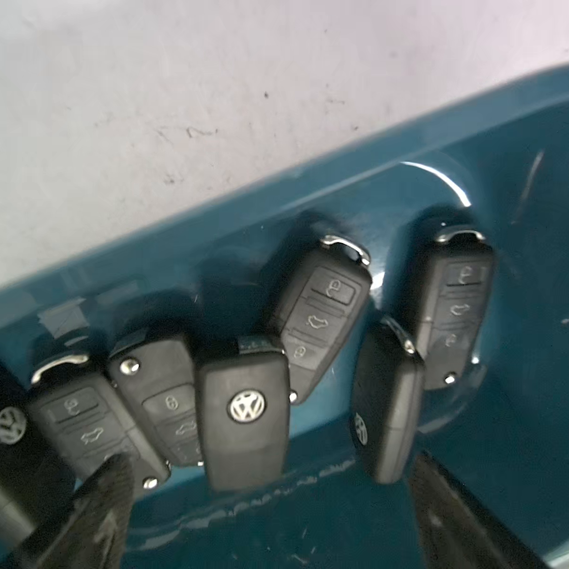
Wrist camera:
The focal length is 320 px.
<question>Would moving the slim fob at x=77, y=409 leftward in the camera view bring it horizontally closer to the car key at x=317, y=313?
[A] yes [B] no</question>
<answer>[B]</answer>
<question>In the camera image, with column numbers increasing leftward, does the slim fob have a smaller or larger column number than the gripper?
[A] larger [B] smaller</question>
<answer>[A]</answer>
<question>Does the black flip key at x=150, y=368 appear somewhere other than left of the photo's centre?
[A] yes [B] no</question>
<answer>[B]</answer>
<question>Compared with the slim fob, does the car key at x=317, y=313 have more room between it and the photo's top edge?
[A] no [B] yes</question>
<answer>[A]</answer>
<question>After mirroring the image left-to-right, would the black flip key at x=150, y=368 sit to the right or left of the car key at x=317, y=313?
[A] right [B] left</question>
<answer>[A]</answer>
